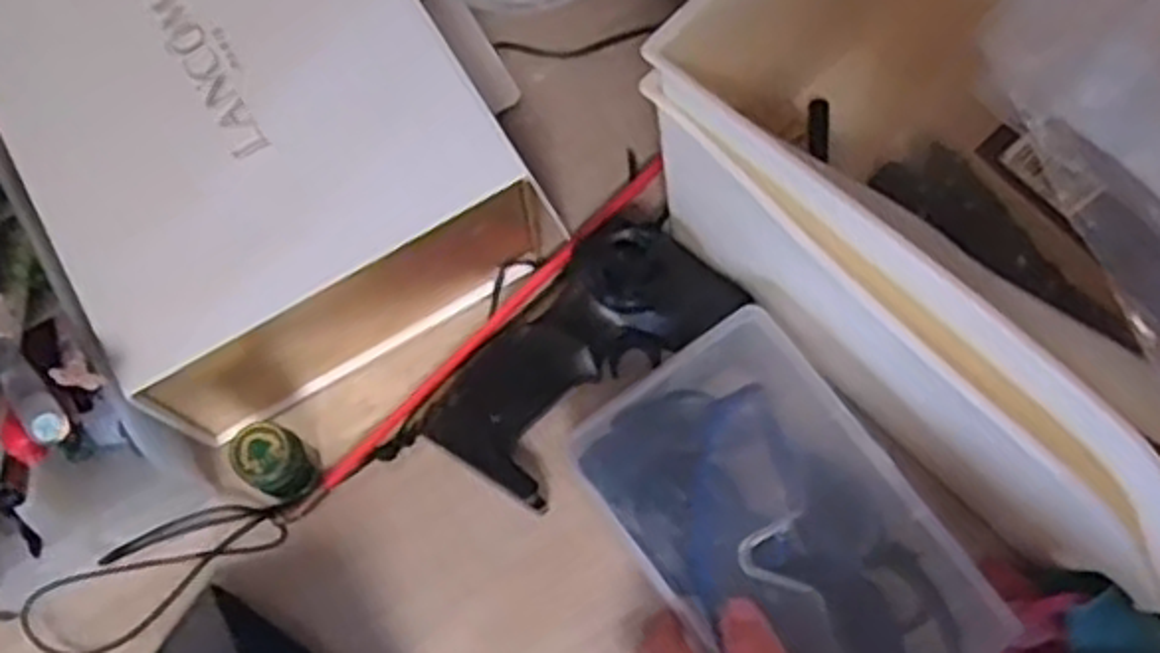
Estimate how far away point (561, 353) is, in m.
0.49
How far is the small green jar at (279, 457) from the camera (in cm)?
50.1
